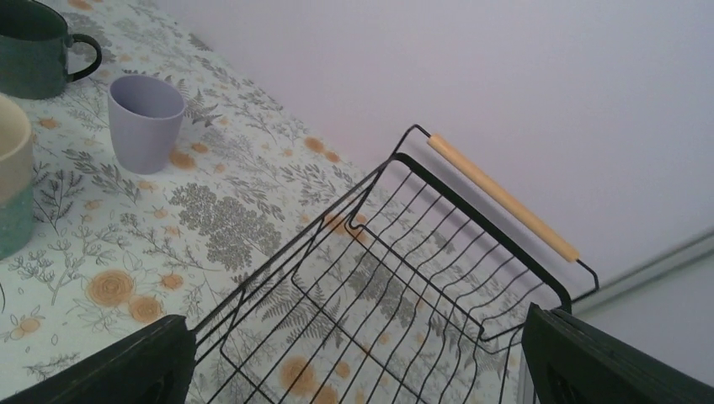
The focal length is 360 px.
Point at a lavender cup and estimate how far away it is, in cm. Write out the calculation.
Pixel: (147, 104)
Endpoints: (128, 169), (152, 77)
Size in the image = √((152 − 128)² + (169 − 77)²) = 95 px
Physical size ≈ 11.7 cm
Depth = focal length × physical size ÷ size in the image = 360 × 11.7 ÷ 95 = 44.3 cm
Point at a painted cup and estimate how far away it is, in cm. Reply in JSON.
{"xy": [16, 132], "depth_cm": 29.1}
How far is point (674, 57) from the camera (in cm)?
42.1
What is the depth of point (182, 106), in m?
0.428
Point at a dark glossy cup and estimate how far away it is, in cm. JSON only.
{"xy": [40, 59], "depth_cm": 41.7}
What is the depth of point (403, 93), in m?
0.589
